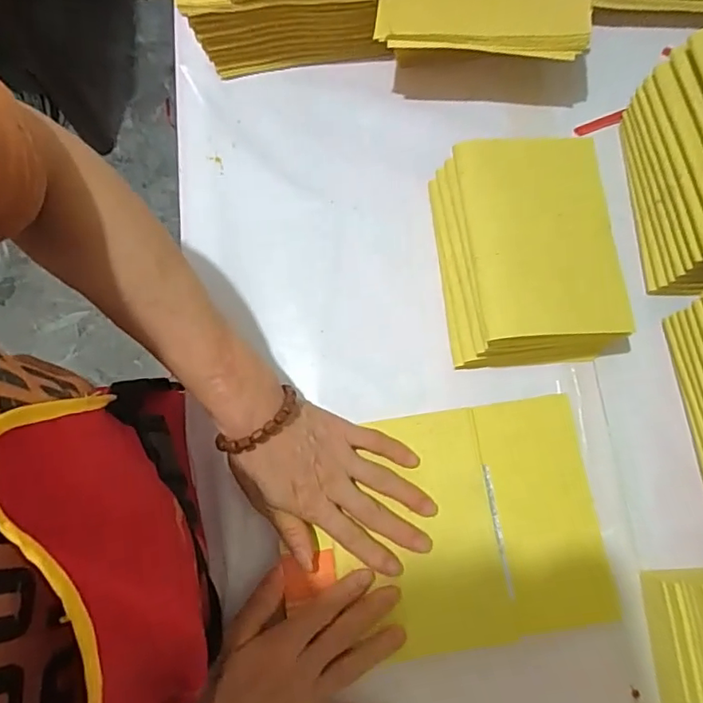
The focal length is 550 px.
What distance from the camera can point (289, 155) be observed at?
0.487 meters

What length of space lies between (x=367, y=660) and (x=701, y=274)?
0.364 meters

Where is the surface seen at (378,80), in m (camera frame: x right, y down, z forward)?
(0.025, -0.252, 0.510)

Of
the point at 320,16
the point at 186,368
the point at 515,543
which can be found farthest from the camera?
the point at 320,16

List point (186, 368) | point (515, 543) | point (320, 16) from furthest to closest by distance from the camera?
point (320, 16) > point (515, 543) > point (186, 368)

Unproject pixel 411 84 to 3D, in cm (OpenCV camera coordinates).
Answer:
(5.7, -25.4, 52.1)

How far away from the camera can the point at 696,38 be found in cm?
40.5

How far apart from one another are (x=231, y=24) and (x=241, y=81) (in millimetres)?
54

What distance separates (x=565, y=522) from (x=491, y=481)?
0.190 feet

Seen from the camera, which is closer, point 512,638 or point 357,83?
point 512,638

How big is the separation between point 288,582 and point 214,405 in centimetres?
14.1

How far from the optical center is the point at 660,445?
0.423 m

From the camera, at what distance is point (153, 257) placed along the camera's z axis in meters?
0.337

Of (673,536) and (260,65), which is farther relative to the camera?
(260,65)

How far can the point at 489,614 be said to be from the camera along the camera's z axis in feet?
1.216

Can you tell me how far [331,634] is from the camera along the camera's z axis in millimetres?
361

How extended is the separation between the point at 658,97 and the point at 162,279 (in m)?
0.397

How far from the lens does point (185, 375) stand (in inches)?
13.35

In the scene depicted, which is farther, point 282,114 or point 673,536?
point 282,114

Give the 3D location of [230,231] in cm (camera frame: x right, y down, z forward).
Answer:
(-10.5, -10.5, 47.9)

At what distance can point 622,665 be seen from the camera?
38.1 cm

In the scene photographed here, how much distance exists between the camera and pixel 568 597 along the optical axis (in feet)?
1.224

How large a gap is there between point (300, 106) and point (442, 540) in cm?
38.8
